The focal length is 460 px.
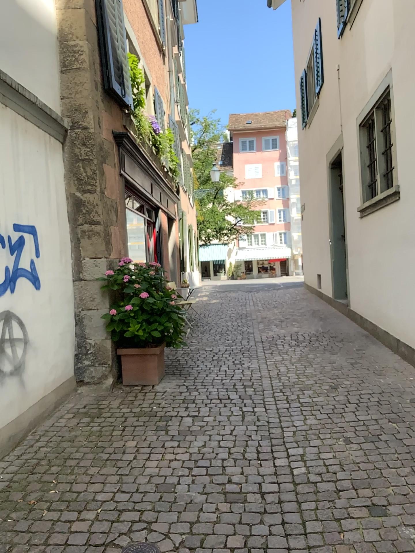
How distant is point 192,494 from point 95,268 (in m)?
2.69

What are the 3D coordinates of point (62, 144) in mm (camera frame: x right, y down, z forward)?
(-1413, -1263, 4496)

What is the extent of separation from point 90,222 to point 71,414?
1913mm

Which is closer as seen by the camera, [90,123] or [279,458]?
[279,458]

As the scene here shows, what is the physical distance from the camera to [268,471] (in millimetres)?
2922

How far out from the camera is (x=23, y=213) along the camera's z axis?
12.1ft

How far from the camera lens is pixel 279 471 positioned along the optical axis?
291 cm

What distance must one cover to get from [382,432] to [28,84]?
155 inches

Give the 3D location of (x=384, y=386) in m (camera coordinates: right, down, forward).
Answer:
(1.64, 1.04, 4.32)

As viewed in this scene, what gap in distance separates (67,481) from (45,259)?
1.93 meters

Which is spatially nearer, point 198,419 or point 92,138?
point 198,419

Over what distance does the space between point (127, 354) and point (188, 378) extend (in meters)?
0.70

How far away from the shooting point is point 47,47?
4.38 meters

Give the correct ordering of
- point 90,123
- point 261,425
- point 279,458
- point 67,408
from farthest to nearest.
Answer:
point 90,123, point 67,408, point 261,425, point 279,458

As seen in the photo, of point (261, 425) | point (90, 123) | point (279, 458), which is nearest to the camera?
point (279, 458)

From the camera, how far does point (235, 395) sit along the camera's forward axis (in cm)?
435

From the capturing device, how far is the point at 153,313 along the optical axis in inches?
191

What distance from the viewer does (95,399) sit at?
171 inches

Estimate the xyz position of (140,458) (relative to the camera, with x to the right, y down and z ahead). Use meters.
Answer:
(-0.46, 1.25, 3.16)

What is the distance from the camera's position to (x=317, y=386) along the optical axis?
4.45 m

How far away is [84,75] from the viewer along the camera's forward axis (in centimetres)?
477

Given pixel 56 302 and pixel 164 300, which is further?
pixel 164 300

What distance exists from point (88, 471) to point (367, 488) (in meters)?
1.71
